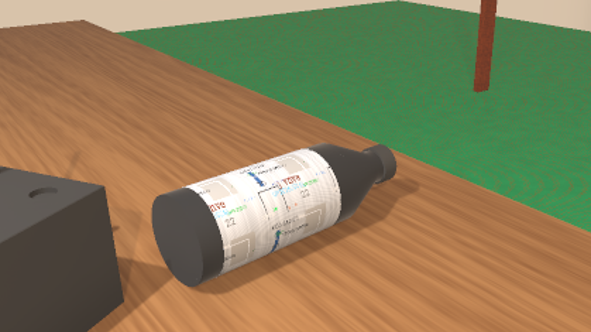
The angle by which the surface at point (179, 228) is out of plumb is 0°.
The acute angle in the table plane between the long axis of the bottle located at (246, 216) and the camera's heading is 51°.
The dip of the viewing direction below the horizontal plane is 22°.
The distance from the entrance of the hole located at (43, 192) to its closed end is 0.003 meters.
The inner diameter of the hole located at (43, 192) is 0.015 meters.
